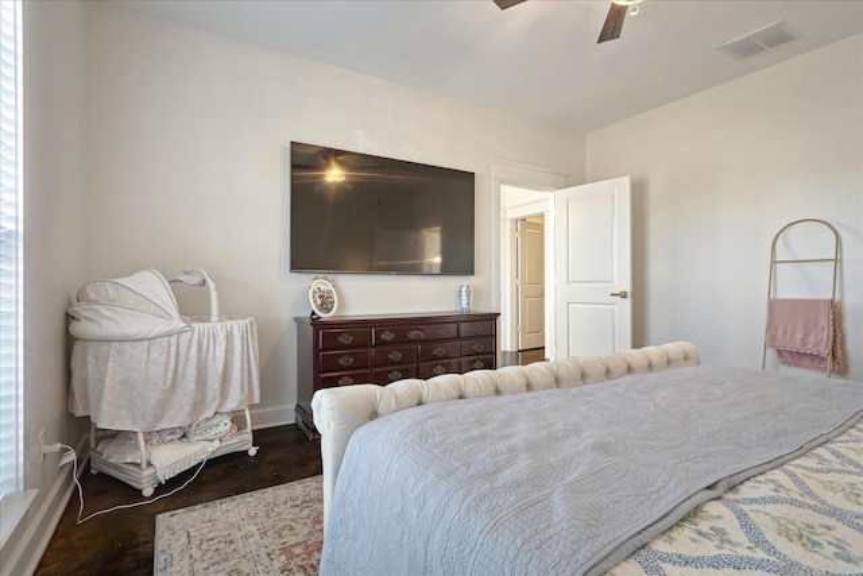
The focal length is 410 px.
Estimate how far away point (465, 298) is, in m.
3.71
